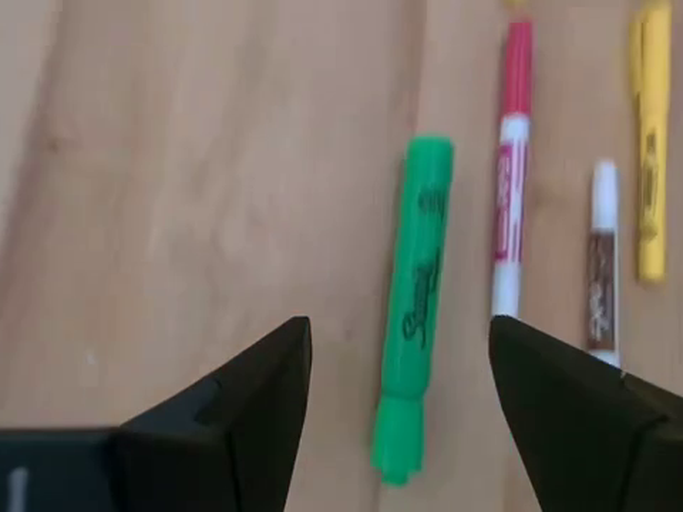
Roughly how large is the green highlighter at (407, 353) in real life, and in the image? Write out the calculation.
True size: about 12.1 cm
Edge pixels: (394, 485), (430, 137)
Apparent size = sqrt((430 - 394)^2 + (485 - 137)^2) = 350 px
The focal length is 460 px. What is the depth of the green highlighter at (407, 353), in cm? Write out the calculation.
Depth = focal length * true size / apparent size = 460 * 12.1 / 350 = 15.9 cm
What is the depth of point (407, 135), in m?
0.184
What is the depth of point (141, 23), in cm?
17.1
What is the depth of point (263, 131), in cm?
17.3
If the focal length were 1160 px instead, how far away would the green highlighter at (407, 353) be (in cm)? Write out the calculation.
Depth = focal length * true size / apparent size = 1160 * 12.1 / 350 = 40.1 cm
